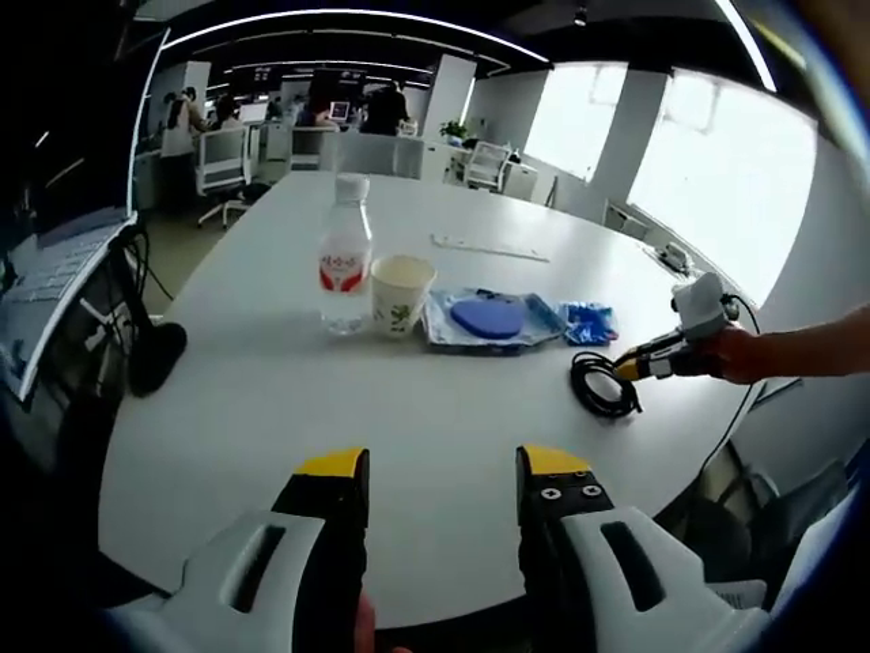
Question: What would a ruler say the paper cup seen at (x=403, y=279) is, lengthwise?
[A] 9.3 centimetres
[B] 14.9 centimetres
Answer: A

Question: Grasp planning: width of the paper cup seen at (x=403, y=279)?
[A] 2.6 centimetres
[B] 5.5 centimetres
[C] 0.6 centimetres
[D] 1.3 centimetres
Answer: B

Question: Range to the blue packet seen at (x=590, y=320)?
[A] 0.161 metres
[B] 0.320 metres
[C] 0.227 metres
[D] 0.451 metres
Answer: D

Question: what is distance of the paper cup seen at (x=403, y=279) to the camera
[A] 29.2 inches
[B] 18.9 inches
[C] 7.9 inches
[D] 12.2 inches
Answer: D

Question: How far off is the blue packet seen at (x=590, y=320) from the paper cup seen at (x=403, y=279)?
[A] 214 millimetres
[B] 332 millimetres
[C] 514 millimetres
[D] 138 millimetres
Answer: B

